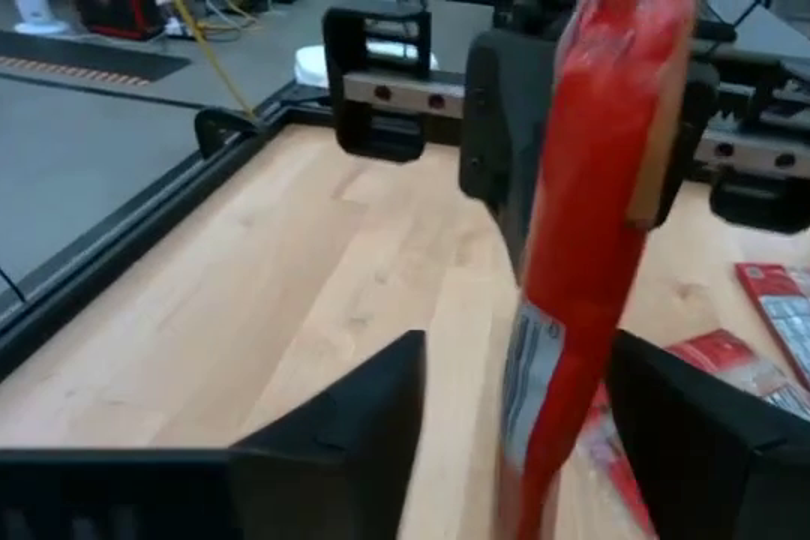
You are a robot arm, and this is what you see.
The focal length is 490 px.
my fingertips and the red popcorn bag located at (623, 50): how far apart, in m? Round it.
0.07 m

